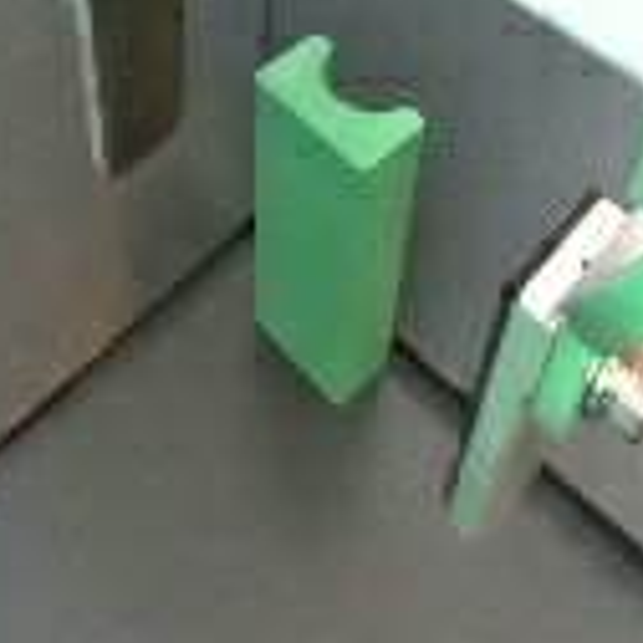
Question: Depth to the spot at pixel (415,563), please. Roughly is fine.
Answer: 33 cm

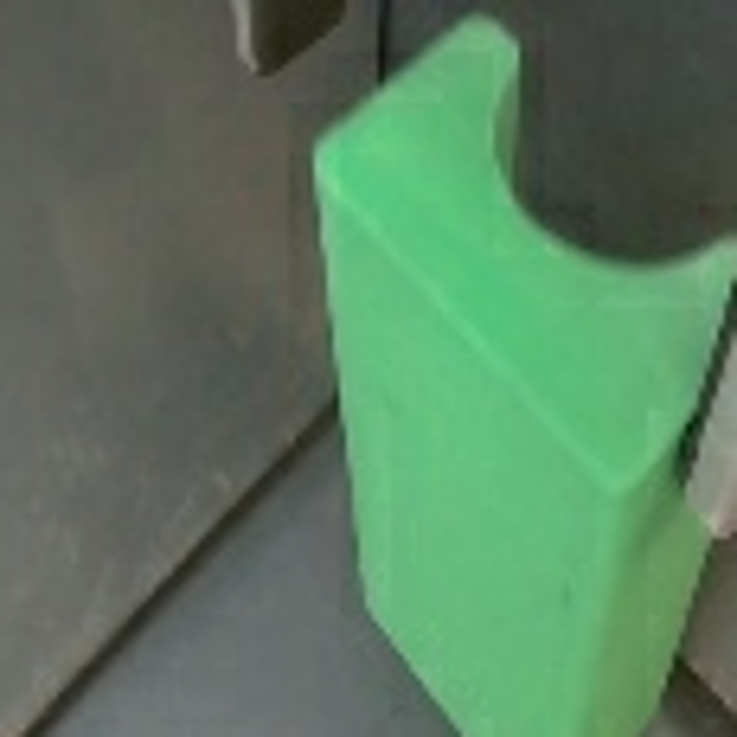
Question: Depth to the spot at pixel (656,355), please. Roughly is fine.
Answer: 13 cm

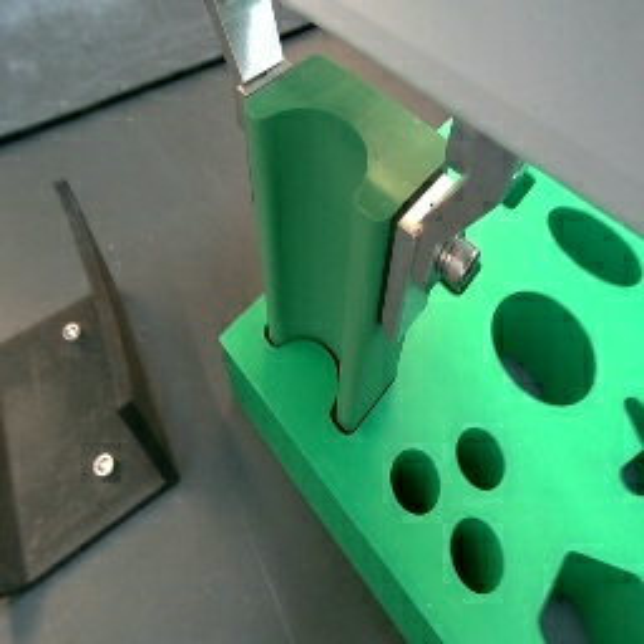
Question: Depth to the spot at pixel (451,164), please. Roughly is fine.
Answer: 10 cm

